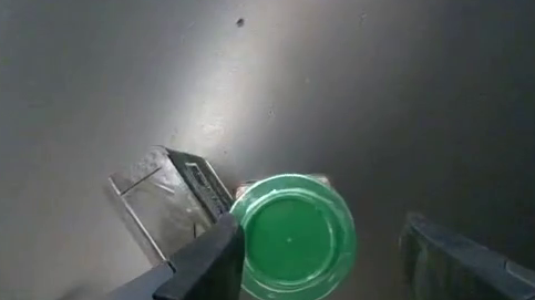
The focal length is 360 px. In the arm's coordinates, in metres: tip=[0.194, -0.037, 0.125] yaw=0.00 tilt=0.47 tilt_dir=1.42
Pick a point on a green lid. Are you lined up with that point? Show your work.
Green lid: pixel (290, 211)
Spot straight below the gripper: (320, 232)
Error right in the picture ~ -0.010 m
Error up in the picture ~ 0.006 m
Picture right, in the arm's axes = (cos(yaw), sin(yaw)) = (cos(0.00), sin(0.00)) = (1.000, 0.000)
Picture up, in the arm's axes = (-sin(yaw), cos(yaw)) = (0.000, 1.000)
Move = error right * picture right + error up * picture up = -0.010 * (1.000, 0.000) + 0.006 * (0.000, 1.000) = (-0.010, 0.006) m
Target = tip + move = (0.194, -0.037) + (-0.010, 0.006) = (0.184, -0.031) m
Length of the move = sqrt((-0.010)**2 + 0.006**2) = 0.012 m
Lined up (within 0.02 m)? 0.012 < 0.02, so yes
